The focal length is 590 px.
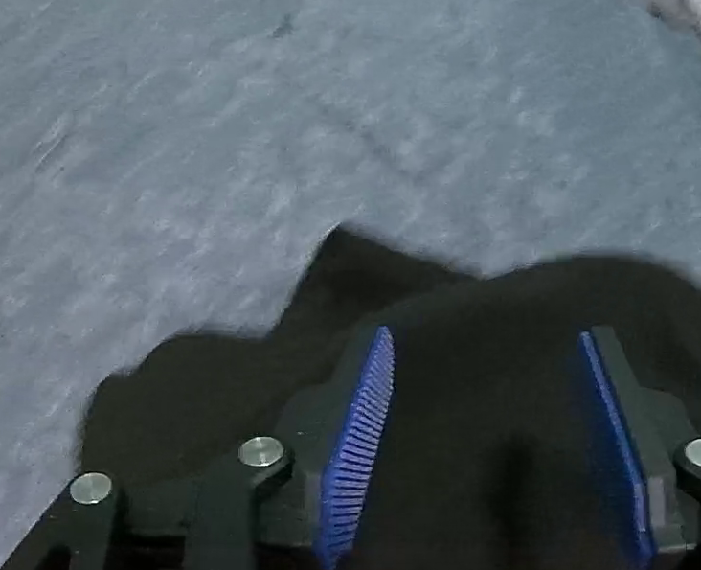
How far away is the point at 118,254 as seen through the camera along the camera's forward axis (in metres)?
0.264

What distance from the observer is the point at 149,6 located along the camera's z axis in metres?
0.373

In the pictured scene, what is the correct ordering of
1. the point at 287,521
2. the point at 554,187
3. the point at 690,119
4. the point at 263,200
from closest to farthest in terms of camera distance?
1. the point at 287,521
2. the point at 263,200
3. the point at 554,187
4. the point at 690,119

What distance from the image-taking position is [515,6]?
0.464 metres

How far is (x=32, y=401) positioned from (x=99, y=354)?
3.8 centimetres

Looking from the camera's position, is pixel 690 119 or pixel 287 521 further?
pixel 690 119

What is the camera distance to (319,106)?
344 mm

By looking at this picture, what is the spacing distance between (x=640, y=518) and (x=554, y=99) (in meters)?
0.385

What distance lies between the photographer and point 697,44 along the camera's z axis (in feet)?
1.676

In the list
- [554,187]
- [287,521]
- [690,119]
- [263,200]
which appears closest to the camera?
[287,521]

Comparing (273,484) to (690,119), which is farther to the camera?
(690,119)

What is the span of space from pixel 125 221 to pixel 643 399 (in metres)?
0.248

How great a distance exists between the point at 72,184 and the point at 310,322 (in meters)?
0.144

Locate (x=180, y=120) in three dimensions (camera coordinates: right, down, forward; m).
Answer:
(-0.099, -0.088, 0.317)

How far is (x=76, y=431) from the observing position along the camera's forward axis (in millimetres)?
217

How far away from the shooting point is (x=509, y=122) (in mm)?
369

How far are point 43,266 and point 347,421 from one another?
21.5 cm

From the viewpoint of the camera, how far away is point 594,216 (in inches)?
13.10

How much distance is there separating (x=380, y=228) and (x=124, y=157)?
14.1 cm

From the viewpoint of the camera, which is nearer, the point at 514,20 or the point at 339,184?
the point at 339,184

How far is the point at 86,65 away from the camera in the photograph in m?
0.328

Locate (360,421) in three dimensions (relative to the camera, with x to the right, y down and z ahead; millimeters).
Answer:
(1, 23, 97)

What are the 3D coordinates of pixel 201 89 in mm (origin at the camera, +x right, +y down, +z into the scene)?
(-93, -112, 335)
